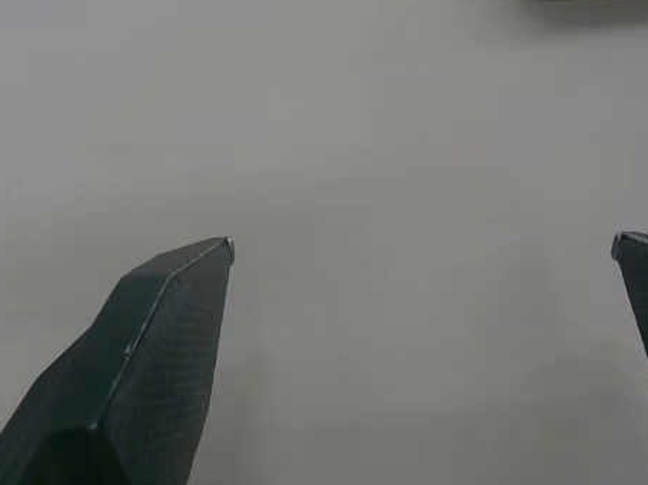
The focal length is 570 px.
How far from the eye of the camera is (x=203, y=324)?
0.281 ft

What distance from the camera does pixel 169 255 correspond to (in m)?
0.09

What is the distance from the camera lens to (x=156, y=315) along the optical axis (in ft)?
0.23

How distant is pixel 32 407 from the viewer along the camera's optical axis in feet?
0.20

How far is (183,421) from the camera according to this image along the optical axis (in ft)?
0.25

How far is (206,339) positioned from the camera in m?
0.09

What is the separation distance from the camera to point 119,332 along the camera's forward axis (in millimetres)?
66

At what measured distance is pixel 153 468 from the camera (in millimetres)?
67

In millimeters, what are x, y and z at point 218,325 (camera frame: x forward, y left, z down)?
(94, 17, 13)

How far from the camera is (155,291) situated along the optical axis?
0.235 feet
